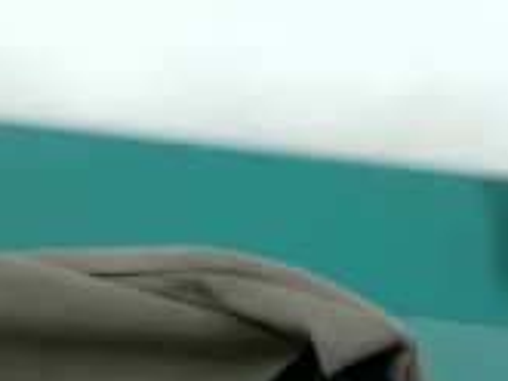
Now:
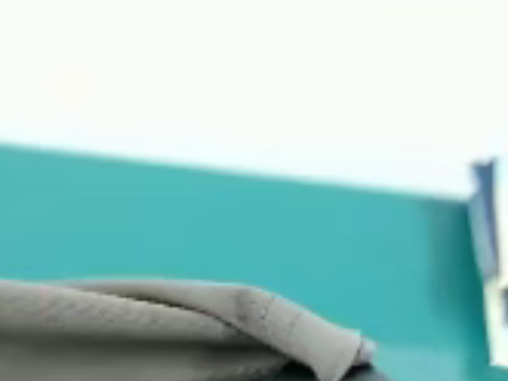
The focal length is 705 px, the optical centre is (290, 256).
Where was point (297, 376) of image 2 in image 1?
on the gripper
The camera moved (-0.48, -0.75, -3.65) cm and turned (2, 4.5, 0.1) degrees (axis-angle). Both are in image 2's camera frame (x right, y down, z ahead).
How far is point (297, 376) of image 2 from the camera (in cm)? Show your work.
Same point in image 1: it moves with the camera, so can't triangulate
Estimated depth ≈ 14.5 cm
